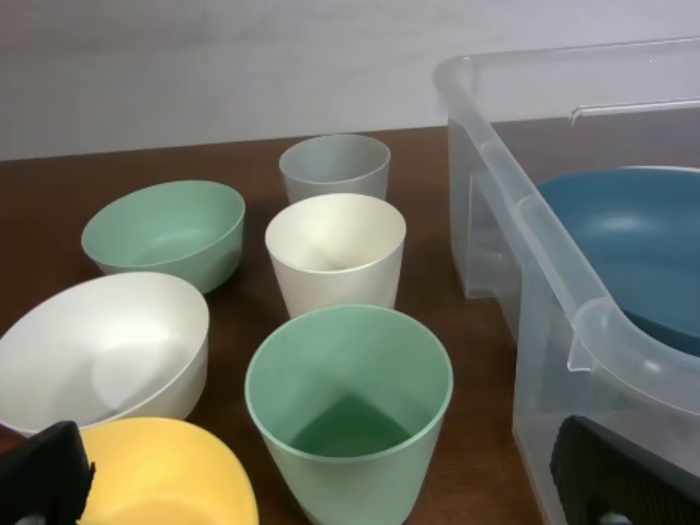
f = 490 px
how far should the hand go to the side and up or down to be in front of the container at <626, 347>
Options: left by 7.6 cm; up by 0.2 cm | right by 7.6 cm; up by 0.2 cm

right by 7.6 cm; up by 0.2 cm

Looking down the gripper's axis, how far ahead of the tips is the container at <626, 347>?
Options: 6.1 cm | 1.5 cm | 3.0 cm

3.0 cm

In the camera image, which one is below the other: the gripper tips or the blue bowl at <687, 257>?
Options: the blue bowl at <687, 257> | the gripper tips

the gripper tips

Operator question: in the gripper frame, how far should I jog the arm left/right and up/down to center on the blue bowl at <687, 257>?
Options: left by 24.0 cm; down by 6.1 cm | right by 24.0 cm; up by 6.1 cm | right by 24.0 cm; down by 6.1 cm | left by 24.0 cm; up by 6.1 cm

right by 24.0 cm; down by 6.1 cm

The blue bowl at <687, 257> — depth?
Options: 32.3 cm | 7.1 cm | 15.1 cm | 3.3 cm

32.3 cm

